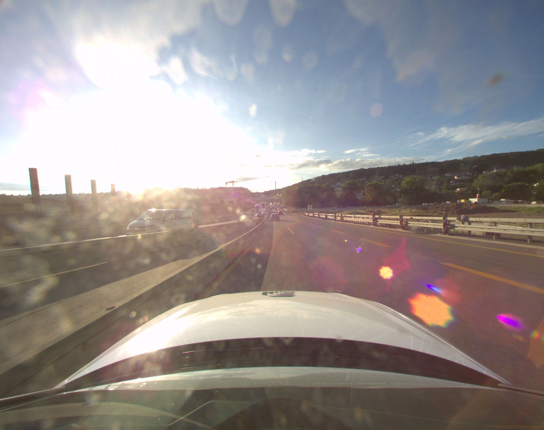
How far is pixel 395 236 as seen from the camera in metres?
12.5

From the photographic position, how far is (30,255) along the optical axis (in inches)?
196

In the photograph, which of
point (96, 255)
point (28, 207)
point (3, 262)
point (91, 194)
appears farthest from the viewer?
point (91, 194)

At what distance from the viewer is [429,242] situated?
32.6 ft

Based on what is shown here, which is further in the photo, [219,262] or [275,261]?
[275,261]

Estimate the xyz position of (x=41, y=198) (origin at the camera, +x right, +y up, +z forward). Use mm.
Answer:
(-22213, 1385, 19334)

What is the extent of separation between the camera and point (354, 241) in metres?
10.9

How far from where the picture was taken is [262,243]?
35.6 ft

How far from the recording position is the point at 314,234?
49.7 feet

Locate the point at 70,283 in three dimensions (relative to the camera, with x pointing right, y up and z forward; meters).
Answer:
(-4.73, -1.60, 4.69)

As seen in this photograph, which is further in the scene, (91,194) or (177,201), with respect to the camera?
(177,201)

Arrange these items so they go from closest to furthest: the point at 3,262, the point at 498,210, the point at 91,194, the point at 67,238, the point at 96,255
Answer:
the point at 3,262, the point at 96,255, the point at 67,238, the point at 91,194, the point at 498,210

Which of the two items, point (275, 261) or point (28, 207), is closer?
point (275, 261)

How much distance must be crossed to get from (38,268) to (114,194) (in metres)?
28.8

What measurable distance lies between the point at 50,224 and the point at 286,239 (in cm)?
2384

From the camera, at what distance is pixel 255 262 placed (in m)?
6.45

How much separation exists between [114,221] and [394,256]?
3368 cm

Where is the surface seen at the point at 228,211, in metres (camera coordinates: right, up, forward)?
(-18.11, 0.82, 76.95)

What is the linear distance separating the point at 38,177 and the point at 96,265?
21.2 meters

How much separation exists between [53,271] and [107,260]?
1384 millimetres

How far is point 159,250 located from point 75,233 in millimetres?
10925

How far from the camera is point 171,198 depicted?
41.2 meters

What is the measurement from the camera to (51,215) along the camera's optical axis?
19945 millimetres
